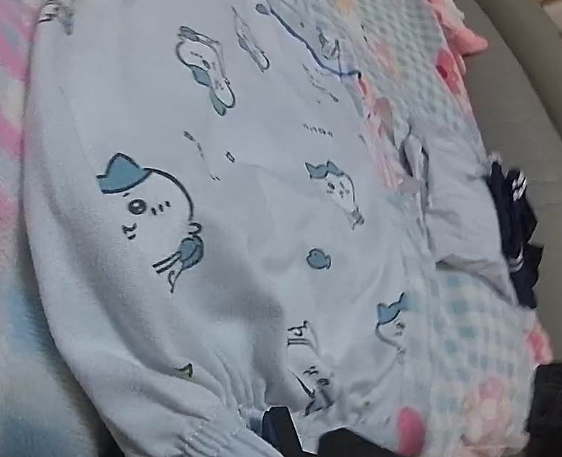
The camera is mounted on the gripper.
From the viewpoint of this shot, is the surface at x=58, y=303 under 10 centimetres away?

Yes.

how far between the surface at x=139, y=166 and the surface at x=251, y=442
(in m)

0.076

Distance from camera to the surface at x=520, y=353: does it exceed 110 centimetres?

No.

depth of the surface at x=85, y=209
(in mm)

88

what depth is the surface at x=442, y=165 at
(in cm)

49.4

